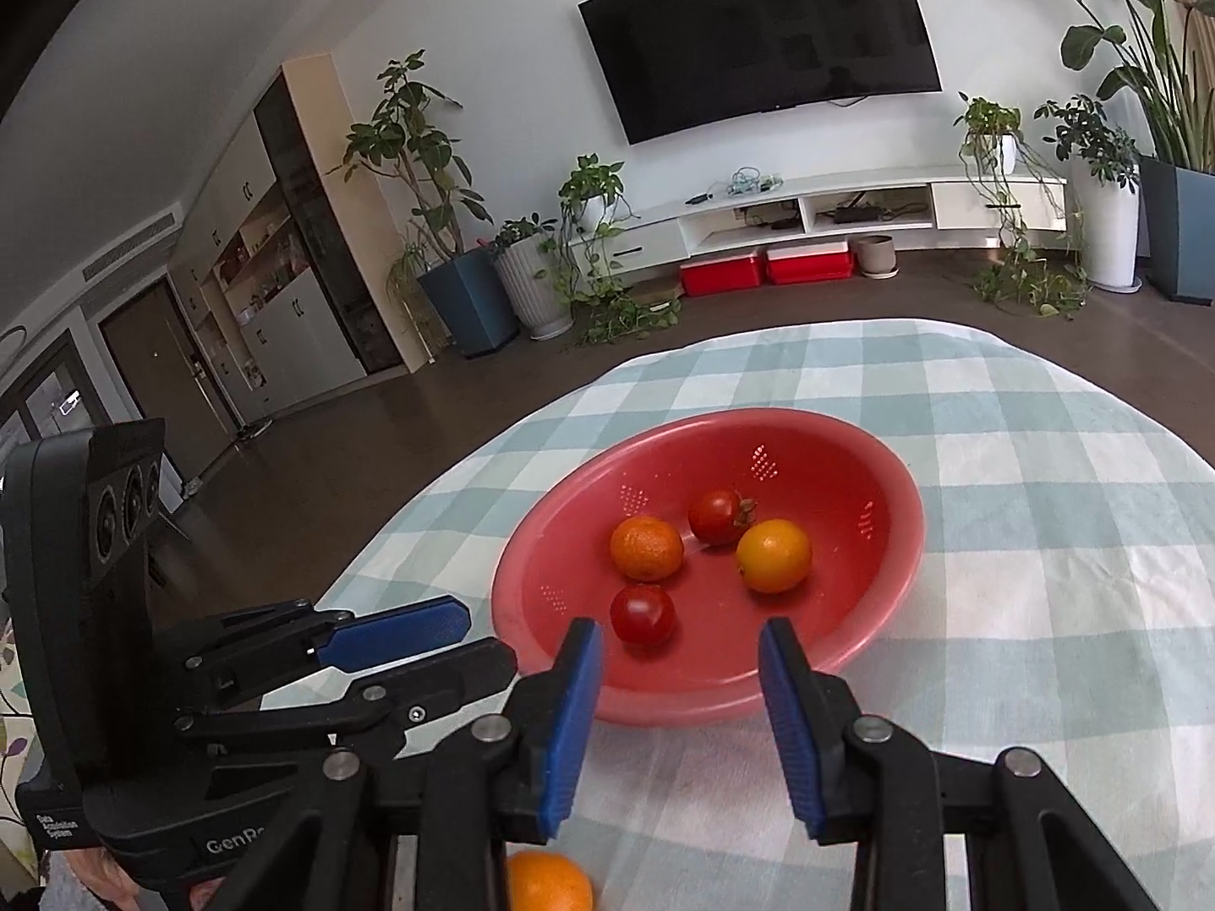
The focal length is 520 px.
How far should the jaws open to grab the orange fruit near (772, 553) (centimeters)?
Just about 3.5 cm.
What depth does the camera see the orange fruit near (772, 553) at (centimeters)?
23.9 cm from the camera.
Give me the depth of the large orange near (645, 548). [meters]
It's about 0.270 m away.
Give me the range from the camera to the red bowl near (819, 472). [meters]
0.267 m or so.
